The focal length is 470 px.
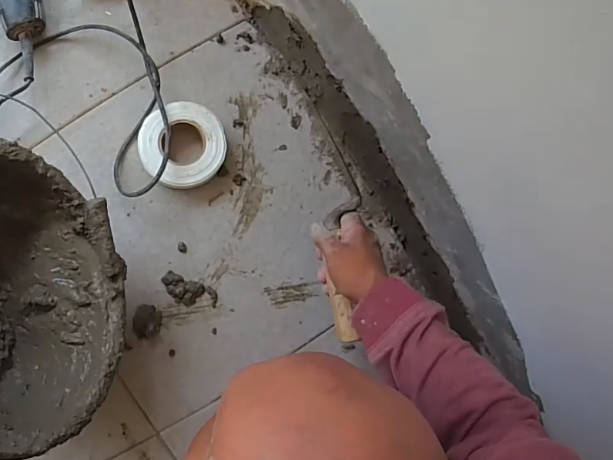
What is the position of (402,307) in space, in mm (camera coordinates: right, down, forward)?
(94, 72, 442)

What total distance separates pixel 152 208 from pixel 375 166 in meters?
0.282

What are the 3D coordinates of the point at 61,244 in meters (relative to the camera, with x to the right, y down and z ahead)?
(-0.248, 0.015, 0.435)

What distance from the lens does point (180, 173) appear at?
0.540 meters

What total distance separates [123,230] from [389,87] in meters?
0.354

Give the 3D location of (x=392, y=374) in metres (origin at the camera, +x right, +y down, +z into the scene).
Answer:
(0.087, 0.133, 0.431)

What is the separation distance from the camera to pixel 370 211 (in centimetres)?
62.9

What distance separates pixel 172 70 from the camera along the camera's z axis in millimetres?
573

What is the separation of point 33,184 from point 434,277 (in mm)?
496

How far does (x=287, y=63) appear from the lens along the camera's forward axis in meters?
0.606

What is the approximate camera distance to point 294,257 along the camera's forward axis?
0.598 m

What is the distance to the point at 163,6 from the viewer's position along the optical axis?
57.5cm

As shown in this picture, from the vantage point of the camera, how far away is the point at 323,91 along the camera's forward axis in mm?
577

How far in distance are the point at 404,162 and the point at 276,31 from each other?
23.6cm

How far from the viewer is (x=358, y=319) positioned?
0.468 metres

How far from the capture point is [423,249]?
0.604 metres

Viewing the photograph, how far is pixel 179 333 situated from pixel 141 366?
0.064m

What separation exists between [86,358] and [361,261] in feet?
0.941
